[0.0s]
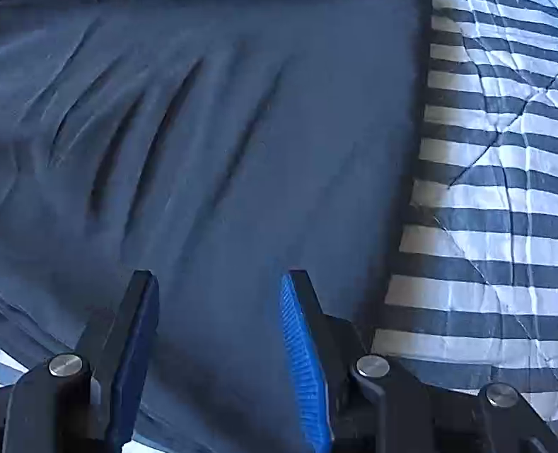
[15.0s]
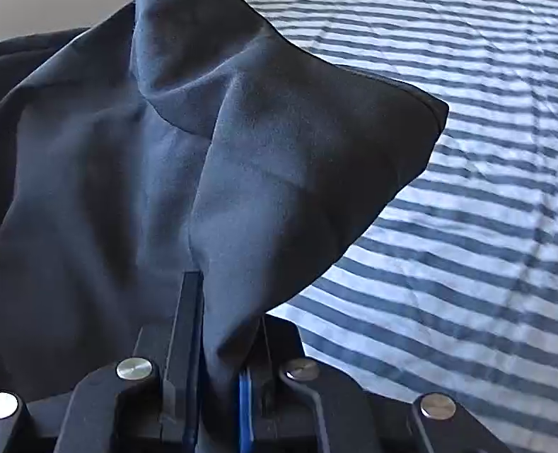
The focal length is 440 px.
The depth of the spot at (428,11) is 46 cm.
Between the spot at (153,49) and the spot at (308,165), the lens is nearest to the spot at (308,165).
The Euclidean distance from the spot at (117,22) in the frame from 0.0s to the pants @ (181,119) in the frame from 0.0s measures 8 cm.
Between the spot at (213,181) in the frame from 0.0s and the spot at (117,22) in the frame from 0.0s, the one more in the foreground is the spot at (213,181) in the frame from 0.0s.
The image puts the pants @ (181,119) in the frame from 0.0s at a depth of 18 cm.
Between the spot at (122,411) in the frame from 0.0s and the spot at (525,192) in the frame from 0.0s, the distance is 17 cm.
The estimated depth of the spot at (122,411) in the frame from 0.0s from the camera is 7 cm.
